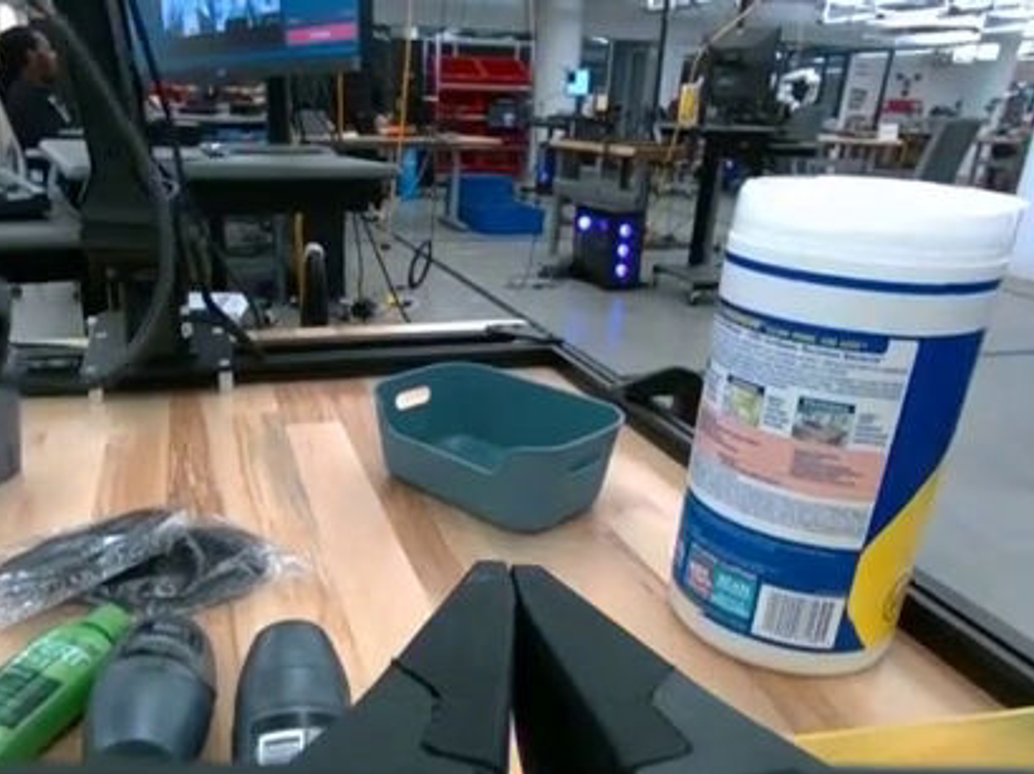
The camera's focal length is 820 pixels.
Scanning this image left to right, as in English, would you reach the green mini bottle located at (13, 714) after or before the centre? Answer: Before
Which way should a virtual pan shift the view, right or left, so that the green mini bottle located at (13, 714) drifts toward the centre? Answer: Left
